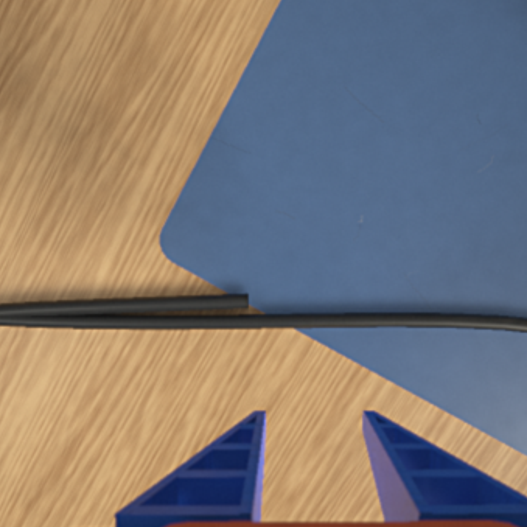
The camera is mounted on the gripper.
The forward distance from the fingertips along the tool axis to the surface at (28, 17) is 7 centimeters.
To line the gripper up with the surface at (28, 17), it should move 12 centimeters left and 14 centimeters up.
